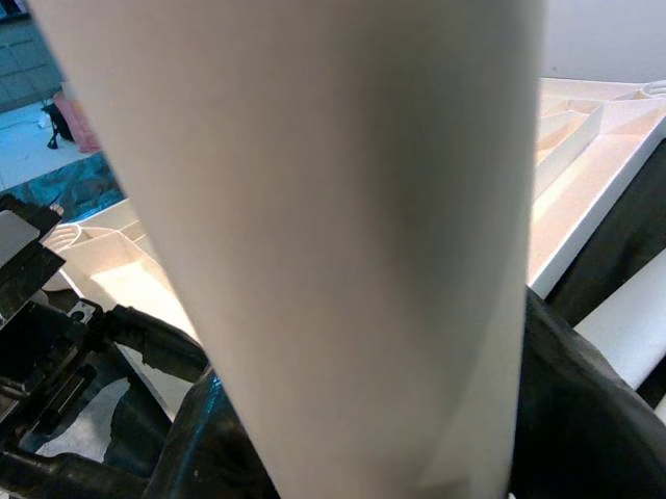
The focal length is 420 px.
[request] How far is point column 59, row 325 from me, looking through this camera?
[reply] 6.6 inches
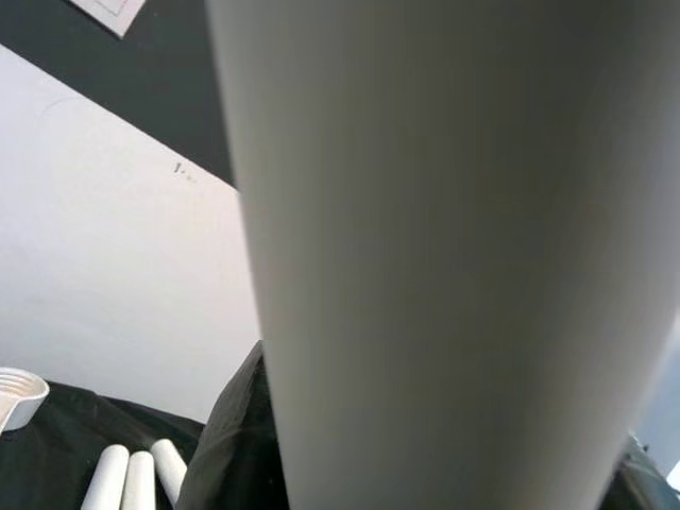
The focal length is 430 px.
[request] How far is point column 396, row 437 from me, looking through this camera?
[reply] 2.4 inches
